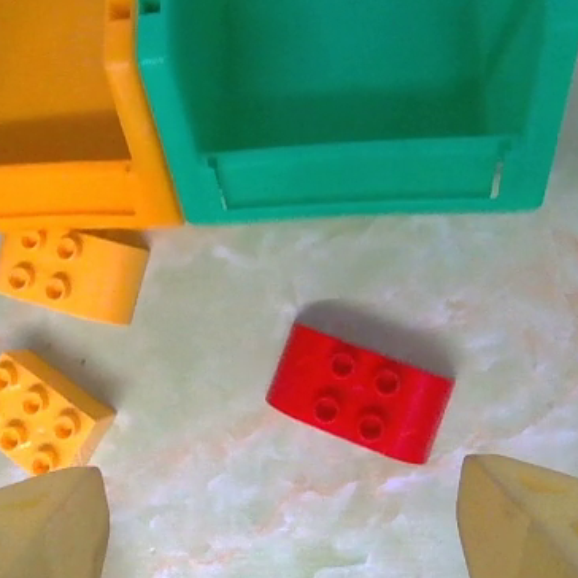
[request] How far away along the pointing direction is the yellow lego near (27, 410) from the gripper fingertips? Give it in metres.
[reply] 0.117
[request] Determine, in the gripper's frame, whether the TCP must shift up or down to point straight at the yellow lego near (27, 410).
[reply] down
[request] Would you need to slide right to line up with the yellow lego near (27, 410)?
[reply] No
